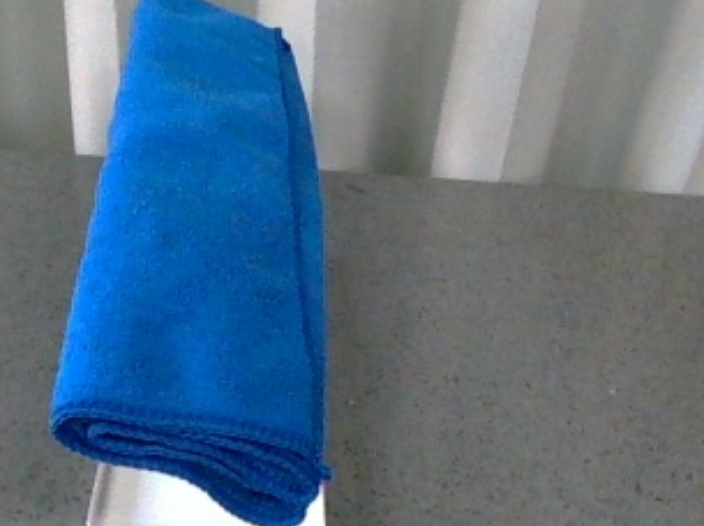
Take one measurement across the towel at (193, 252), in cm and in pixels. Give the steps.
Real span ≈ 9.3 cm
Endpoints: (89, 230), (322, 281)
Apparent span = √((322 − 89)² + (281 − 230)²) = 239 px
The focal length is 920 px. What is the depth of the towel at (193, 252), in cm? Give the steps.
Distance = focal length × real span ÷ apparent span = 920 × 9.3 ÷ 239 = 35.8 cm
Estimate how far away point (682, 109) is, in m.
0.689
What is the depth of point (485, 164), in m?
0.714
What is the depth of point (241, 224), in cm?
37.4
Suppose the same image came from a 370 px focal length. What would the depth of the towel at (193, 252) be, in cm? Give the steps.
Distance = focal length × real span ÷ apparent span = 370 × 9.3 ÷ 239 = 14.4 cm
